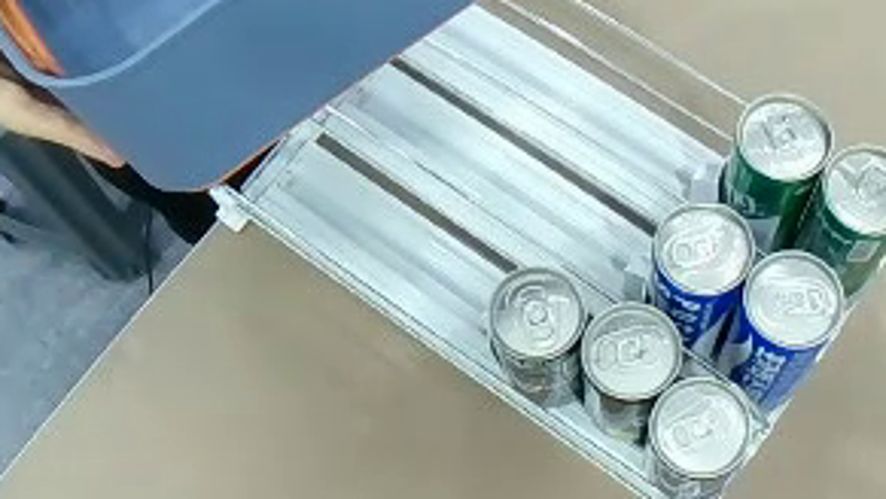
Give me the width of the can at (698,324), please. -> 4.9 cm
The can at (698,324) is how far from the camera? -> 57.8 cm
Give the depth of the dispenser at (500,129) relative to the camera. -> 73.0 cm
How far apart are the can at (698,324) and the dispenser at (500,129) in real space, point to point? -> 22.7 cm
